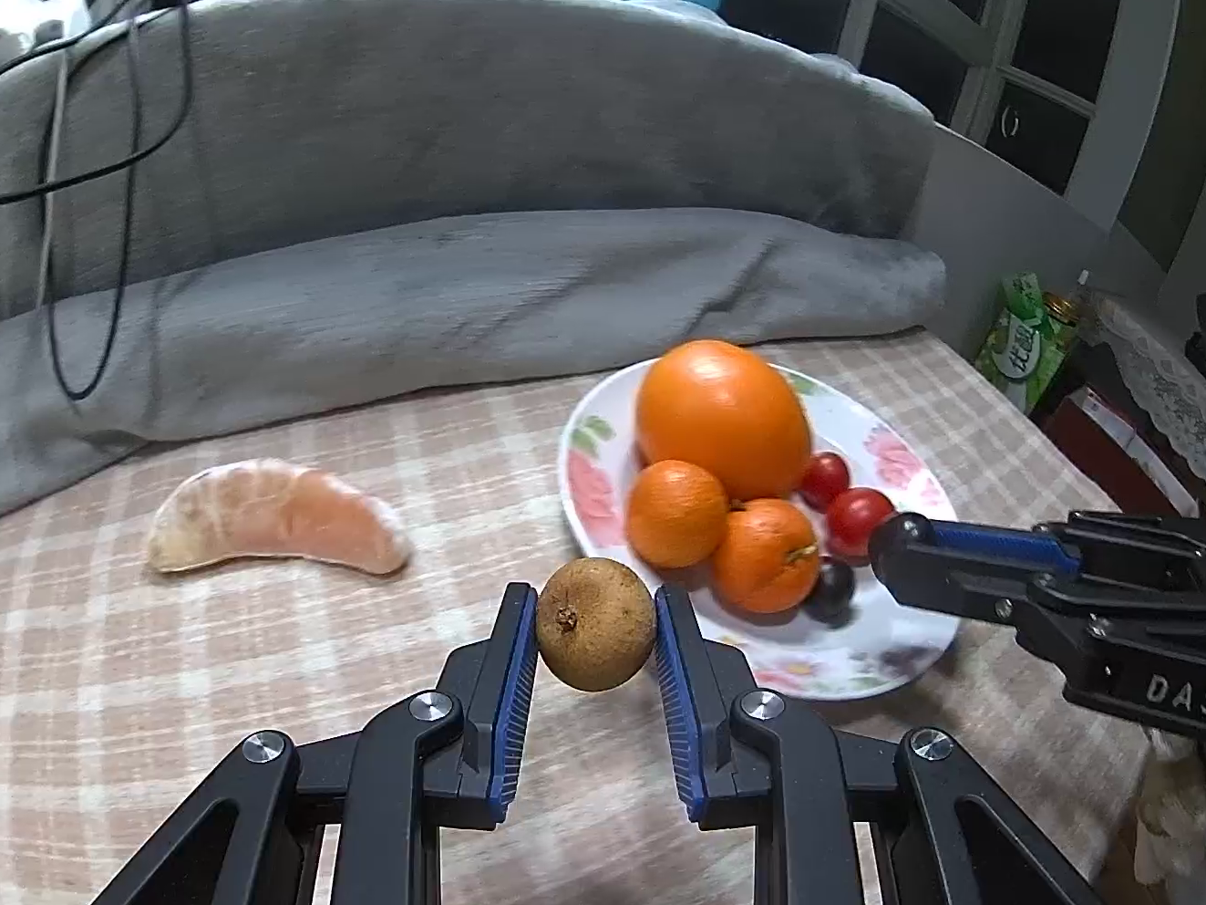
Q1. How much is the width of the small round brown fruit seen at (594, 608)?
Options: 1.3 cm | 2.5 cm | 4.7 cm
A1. 2.5 cm

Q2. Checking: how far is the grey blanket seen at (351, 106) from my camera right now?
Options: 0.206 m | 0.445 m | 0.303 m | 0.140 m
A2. 0.206 m

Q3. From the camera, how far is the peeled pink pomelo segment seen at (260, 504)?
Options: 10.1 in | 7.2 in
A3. 7.2 in

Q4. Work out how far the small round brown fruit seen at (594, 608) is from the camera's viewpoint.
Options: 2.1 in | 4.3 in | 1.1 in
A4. 4.3 in

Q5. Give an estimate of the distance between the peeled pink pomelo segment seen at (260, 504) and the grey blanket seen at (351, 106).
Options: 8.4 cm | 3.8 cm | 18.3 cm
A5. 18.3 cm

